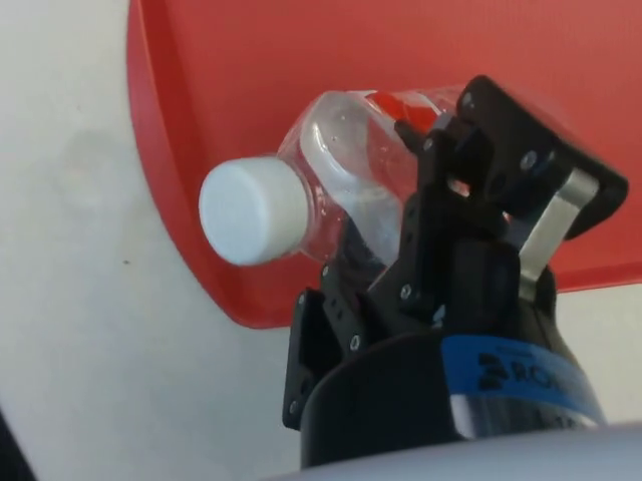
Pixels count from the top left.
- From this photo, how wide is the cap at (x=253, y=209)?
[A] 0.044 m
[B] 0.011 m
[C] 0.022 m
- [A] 0.044 m
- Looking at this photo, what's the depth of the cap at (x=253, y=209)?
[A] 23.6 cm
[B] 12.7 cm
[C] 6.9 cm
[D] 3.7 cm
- [A] 23.6 cm
